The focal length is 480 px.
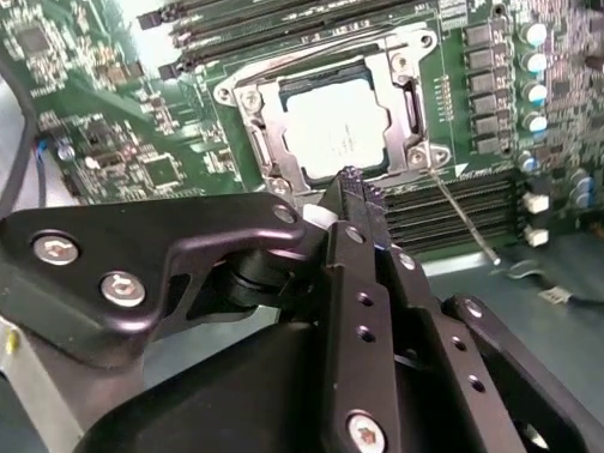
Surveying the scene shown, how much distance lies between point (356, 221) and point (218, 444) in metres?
0.08

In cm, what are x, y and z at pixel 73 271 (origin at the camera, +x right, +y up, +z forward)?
(-3.4, -0.7, 7.1)

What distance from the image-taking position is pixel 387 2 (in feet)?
0.65

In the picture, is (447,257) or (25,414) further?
(447,257)

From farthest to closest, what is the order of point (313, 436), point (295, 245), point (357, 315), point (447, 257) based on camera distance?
point (447, 257) > point (295, 245) > point (357, 315) > point (313, 436)

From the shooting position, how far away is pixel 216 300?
0.11 meters

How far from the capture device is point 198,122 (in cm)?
23.1

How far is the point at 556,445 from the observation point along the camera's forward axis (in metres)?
0.09

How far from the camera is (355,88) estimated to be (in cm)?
21.1

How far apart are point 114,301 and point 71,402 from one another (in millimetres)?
14

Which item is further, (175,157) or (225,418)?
(175,157)

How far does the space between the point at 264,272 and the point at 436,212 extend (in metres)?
0.16

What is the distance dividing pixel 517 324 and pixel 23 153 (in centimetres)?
23.7

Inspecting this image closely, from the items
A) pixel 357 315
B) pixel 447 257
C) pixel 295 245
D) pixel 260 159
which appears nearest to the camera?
pixel 357 315

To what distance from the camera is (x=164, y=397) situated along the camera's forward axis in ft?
0.21

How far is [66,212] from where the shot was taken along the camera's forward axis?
81mm

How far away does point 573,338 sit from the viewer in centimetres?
20.4

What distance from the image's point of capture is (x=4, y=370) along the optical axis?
0.07 meters

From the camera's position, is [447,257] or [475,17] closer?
[475,17]

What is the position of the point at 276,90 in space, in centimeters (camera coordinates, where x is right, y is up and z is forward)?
(-1.1, 6.1, 21.5)

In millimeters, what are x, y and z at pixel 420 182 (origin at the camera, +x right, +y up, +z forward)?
(61, 22, 244)

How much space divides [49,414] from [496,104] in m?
0.21

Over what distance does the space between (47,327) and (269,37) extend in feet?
0.56
